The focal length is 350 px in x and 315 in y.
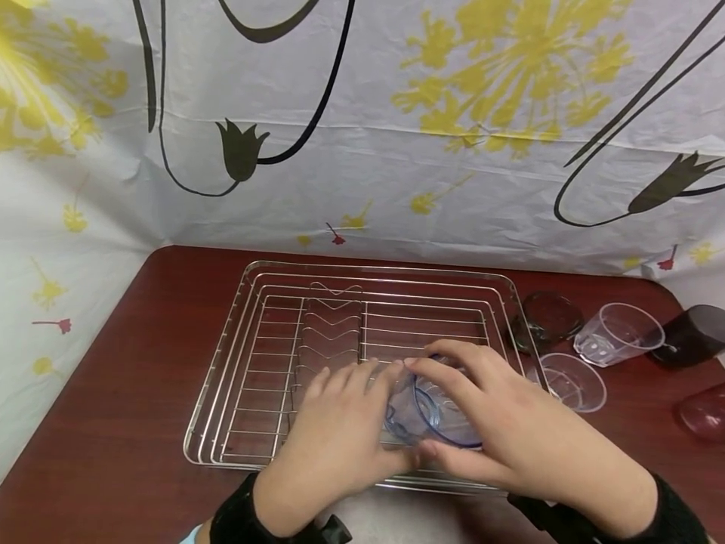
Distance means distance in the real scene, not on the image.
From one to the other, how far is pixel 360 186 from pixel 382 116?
0.117 metres

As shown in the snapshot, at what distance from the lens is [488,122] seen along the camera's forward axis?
18.02 inches

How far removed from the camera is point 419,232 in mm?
618

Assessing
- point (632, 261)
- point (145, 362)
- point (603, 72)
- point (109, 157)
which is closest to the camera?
point (603, 72)

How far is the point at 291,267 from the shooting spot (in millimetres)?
604

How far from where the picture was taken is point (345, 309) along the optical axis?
1.944 ft

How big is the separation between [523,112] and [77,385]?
2.392 ft

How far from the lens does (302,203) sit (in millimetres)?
571

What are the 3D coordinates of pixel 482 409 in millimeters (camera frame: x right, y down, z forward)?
(86, 110, 262)

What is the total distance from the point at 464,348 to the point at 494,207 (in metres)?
0.348

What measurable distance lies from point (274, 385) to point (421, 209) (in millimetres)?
376

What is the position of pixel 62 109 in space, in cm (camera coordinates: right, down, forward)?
(-36.1, -21.7, 40.3)

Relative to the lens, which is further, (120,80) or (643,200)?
(643,200)

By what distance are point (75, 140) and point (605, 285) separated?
86.6cm

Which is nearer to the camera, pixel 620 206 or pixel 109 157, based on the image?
pixel 109 157

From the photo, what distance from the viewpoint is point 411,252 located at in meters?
0.678

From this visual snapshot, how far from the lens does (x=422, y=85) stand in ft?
1.377

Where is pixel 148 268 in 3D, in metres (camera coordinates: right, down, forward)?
(-0.433, -0.007, 0.690)

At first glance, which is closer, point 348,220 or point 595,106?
point 595,106

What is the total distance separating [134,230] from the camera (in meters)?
0.602

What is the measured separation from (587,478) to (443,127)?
1.375 ft

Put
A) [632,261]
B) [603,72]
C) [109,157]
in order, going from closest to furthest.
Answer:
[603,72], [109,157], [632,261]

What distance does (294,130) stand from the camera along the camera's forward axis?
46.7 cm
